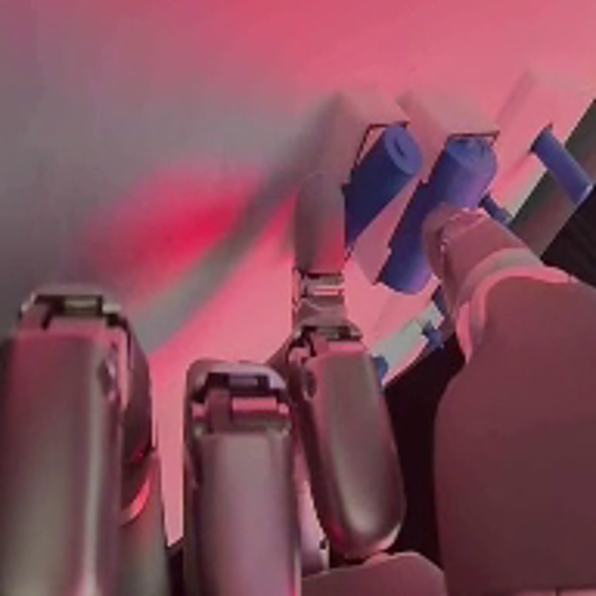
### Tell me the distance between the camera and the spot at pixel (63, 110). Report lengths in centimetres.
Measured from the camera, the spot at pixel (63, 110) is 7.4 cm away.

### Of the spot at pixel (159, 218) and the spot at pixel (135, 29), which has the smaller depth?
Of the spot at pixel (159, 218) and the spot at pixel (135, 29), the shallower in depth is the spot at pixel (135, 29).

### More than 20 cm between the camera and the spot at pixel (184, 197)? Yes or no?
no

